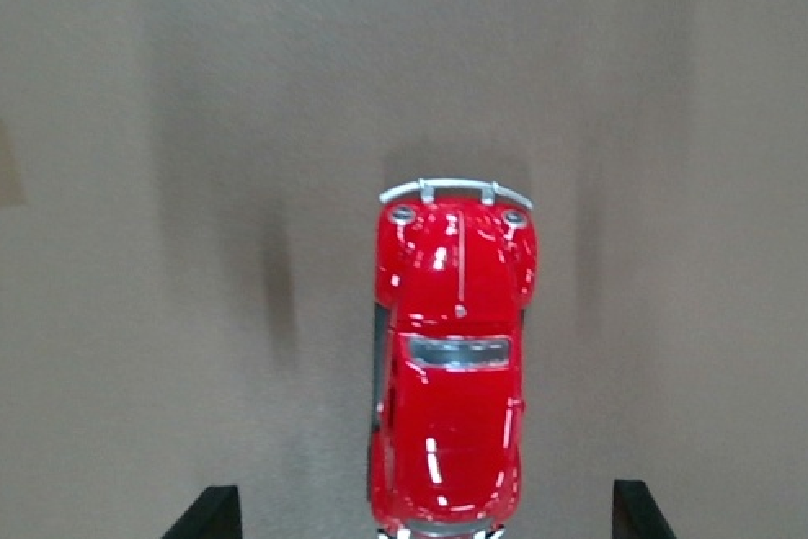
sideways and up-down TCP shift to the red beetle toy seen at (449,389) - Right by 1 cm, up by 3 cm.
